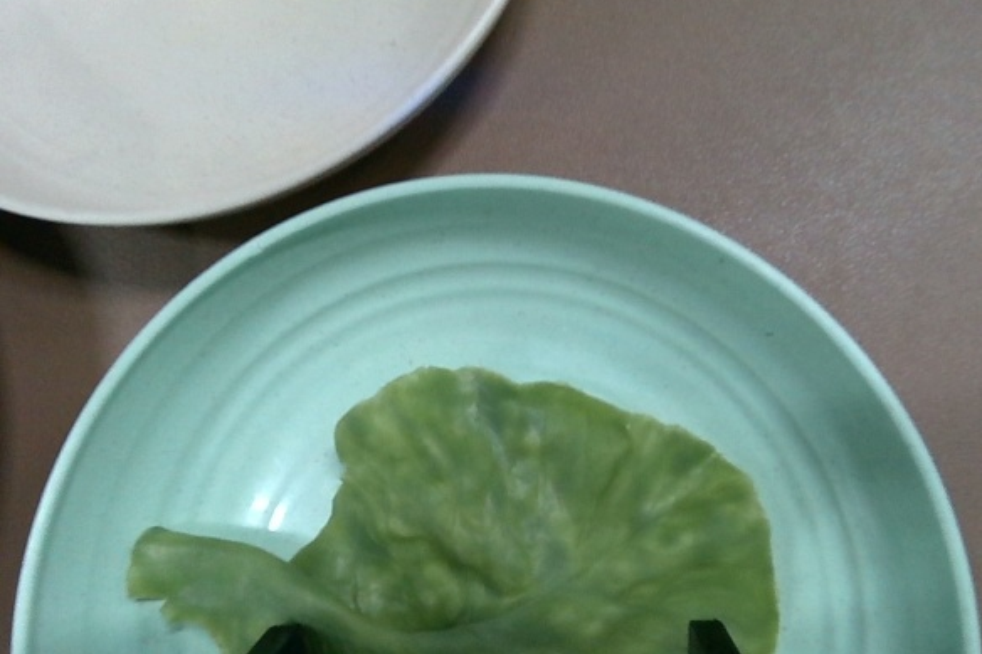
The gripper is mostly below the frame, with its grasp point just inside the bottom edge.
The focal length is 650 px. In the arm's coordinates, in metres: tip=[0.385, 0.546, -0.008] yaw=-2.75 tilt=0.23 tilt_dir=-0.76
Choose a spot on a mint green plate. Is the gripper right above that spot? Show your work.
Mint green plate: at (841, 476)
Spot straight below the gripper: (499, 631)
Offset right in the image ≈ 0.079 m
Offset up in the image ≈ 0.038 m
Image right, in the arm's axes = (cos(yaw), sin(yaw)) = (cos(-2.75), sin(-2.75)) = (-0.924, -0.382)
Image up, in the arm's axes = (-sin(yaw), cos(yaw)) = (0.382, -0.924)
Move = offset right * image right + offset up * image up = 0.079 * (-0.924, -0.382) + 0.038 * (0.382, -0.924) = (-0.058, -0.065) m
Goal = tip + move = (0.385, 0.546) + (-0.058, -0.065) = (0.327, 0.481) m
Distance to move = sqrt((-0.058)^2 + (-0.065)^2) = 0.087 m
Lined up (within 0.02 m)? 0.087 >= 0.02, so no
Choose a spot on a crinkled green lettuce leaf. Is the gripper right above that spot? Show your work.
Crinkled green lettuce leaf: at (538, 579)
Spot straight below the gripper: (499, 631)
Offset right in the image ≈ 0.012 m
Offset up in the image ≈ 0.016 m
Image right, in the arm's axes = (cos(yaw), sin(yaw)) = (cos(-2.75), sin(-2.75)) = (-0.924, -0.382)
Image up, in the arm's axes = (-sin(yaw), cos(yaw)) = (0.382, -0.924)
Move = offset right * image right + offset up * image up = 0.012 * (-0.924, -0.382) + 0.016 * (0.382, -0.924) = (-0.005, -0.019) m
Goal = tip + move = (0.385, 0.546) + (-0.005, -0.019) = (0.380, 0.527) m
Distance to move = sqrt((-0.005)^2 + (-0.019)^2) = 0.01965 m
Lined up (within 0.02 m)? 0.01965 < 0.02, so yes
